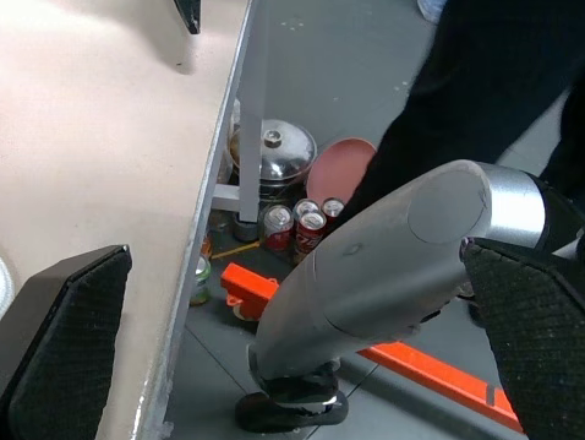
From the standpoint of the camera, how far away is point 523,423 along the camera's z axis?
0.266 feet

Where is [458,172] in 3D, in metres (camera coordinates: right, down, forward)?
(0.099, -0.029, 0.297)

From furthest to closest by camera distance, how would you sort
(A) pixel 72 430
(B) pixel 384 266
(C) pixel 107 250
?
(B) pixel 384 266 > (C) pixel 107 250 > (A) pixel 72 430

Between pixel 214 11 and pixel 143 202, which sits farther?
pixel 214 11

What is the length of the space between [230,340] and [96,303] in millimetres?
759

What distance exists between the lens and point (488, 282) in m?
0.096

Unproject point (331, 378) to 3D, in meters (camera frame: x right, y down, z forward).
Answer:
(0.041, 0.168, 0.512)

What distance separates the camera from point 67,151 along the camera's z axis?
5.66 inches

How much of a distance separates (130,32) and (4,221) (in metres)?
0.102

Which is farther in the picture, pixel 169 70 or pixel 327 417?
pixel 327 417

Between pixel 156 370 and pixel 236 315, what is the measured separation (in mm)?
732

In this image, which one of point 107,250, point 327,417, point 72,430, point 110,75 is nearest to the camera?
point 72,430

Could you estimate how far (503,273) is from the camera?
9.2 centimetres

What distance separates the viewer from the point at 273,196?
1037mm

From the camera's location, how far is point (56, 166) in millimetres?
139

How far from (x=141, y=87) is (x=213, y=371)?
696 mm

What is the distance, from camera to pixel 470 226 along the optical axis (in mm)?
284

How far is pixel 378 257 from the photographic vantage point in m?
0.337

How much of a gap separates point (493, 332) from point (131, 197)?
0.097m

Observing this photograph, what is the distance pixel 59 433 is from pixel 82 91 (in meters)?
0.131

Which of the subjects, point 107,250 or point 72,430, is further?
point 107,250

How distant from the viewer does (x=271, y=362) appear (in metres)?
0.469

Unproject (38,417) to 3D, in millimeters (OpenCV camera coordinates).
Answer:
(-34, 26, 60)
